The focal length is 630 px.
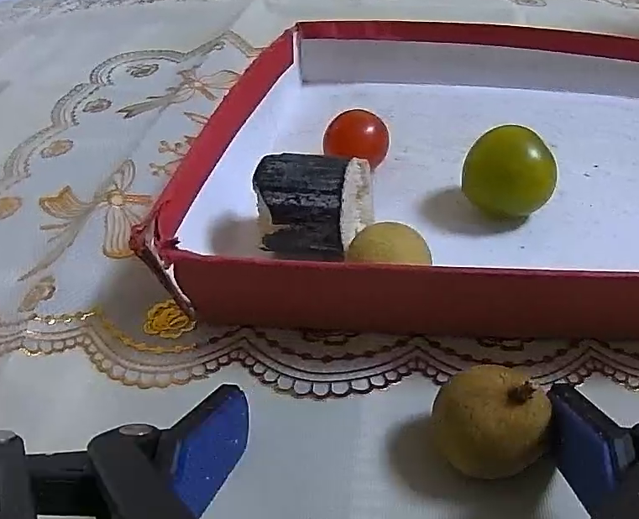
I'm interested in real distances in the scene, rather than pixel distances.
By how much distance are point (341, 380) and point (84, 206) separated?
0.485 ft

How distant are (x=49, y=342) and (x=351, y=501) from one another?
0.362 feet

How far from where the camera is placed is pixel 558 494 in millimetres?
138

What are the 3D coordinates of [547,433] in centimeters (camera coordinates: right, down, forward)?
(5.0, 4.0, 13.1)

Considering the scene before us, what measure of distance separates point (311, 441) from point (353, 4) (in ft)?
1.266

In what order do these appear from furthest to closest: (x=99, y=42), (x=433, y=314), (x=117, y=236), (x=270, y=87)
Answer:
1. (x=99, y=42)
2. (x=270, y=87)
3. (x=117, y=236)
4. (x=433, y=314)

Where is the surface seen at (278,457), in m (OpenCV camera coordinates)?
(-0.011, 0.051, 0.157)

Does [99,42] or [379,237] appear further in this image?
[99,42]

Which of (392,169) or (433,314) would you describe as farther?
(392,169)

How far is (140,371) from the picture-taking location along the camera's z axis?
7.20 inches

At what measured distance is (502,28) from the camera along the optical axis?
301mm

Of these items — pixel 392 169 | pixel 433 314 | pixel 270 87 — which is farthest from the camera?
pixel 270 87

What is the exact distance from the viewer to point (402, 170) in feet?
0.850

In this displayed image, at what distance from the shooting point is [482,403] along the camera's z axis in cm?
13.1

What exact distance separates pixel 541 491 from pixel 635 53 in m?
0.252

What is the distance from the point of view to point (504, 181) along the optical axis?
212 mm

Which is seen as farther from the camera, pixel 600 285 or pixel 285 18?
pixel 285 18

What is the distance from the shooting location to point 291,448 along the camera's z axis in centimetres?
15.9

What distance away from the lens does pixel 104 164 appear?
28.7 centimetres

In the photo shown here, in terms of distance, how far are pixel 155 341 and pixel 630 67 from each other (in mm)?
271

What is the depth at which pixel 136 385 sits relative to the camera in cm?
17.8

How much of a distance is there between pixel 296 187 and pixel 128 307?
0.069 metres

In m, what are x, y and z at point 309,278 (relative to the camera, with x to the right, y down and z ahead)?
(-0.003, 0.005, 0.168)
